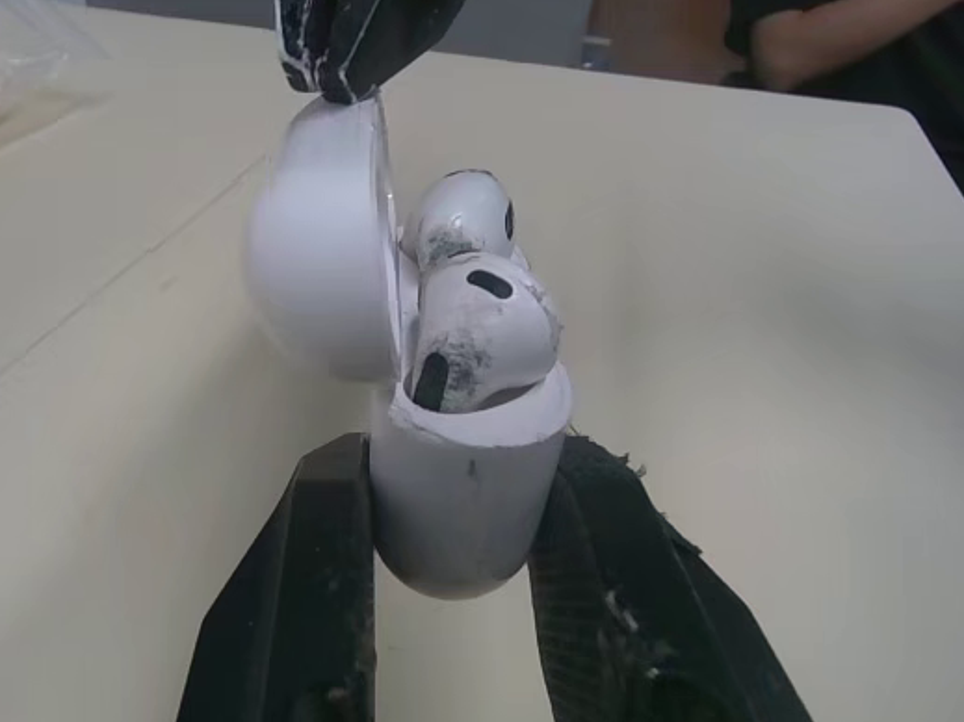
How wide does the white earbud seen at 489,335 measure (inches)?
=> Around 0.5 in.
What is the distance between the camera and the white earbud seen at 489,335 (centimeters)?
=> Around 6.5 cm.
